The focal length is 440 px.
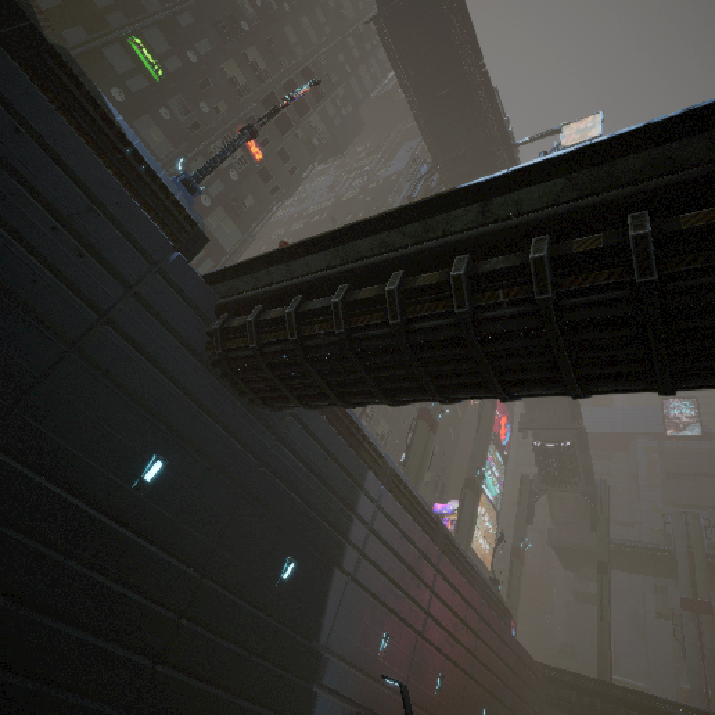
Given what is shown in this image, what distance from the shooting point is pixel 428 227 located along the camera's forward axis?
8.74 meters

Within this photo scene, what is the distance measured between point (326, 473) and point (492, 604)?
61.0ft

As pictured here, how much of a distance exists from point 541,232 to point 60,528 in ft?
34.7

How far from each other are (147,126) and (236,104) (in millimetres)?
7467

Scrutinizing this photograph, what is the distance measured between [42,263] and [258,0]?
98.3 ft

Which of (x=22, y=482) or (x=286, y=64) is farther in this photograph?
(x=286, y=64)

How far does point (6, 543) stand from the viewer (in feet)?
26.9

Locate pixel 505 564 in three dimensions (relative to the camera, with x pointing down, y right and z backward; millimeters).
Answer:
(32504, 23253, -71166)

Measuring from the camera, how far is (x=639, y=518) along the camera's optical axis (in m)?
61.0

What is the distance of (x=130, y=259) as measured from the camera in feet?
34.5

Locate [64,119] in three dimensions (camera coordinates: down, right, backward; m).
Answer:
(-5.29, -6.51, -9.64)

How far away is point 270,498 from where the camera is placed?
13.4 m

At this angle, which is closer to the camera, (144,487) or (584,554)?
(144,487)

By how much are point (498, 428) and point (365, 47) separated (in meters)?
46.2

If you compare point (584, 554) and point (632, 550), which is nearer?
point (632, 550)

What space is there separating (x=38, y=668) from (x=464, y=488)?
31668 millimetres

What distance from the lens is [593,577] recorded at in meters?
59.5

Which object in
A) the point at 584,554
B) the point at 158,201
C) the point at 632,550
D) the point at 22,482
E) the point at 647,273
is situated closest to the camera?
the point at 647,273

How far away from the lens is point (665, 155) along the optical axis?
6462mm

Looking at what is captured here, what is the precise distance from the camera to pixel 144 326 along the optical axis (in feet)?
34.9

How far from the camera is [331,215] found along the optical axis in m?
46.0

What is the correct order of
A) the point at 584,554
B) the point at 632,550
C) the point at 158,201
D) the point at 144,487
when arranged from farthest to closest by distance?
1. the point at 584,554
2. the point at 632,550
3. the point at 158,201
4. the point at 144,487

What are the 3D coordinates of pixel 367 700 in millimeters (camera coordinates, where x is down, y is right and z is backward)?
(12081, 366, -16111)
